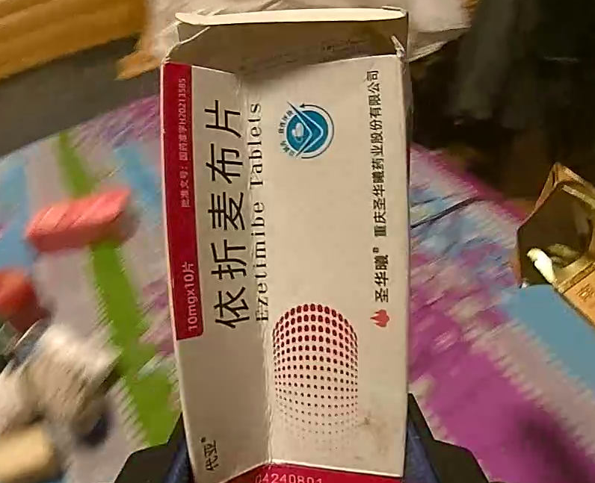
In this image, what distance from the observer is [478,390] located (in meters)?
0.30

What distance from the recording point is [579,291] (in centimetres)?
14.7

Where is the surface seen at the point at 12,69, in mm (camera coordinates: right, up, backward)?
(-1077, 694, -1421)

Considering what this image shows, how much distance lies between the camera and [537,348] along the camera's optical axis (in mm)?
321

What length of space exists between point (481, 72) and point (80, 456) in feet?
4.10

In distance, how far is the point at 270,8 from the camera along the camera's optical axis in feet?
3.94

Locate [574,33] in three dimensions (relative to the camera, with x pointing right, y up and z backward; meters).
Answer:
(0.735, 0.589, -0.985)

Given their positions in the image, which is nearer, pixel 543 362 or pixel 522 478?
pixel 522 478

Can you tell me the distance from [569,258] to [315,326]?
11.4cm

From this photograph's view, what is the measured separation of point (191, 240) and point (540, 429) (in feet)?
0.93

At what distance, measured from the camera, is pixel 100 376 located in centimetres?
31.6

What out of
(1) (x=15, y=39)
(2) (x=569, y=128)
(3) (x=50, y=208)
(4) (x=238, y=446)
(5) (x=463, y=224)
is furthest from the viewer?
(1) (x=15, y=39)

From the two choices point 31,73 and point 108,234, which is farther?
point 31,73

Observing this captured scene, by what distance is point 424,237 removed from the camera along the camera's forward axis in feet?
1.46

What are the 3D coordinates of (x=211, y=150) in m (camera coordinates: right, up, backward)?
(-0.019, 0.021, -0.101)

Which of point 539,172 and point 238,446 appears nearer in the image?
point 238,446

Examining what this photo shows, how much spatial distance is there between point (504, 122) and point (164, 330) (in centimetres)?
116.8

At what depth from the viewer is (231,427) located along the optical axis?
9.9 centimetres

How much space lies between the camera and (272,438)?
10.6 cm

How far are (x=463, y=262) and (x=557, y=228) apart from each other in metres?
0.26

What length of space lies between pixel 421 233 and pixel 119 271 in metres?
0.31

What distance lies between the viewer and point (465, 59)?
3.871 ft

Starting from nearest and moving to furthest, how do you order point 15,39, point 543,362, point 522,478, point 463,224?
point 522,478 < point 543,362 < point 463,224 < point 15,39
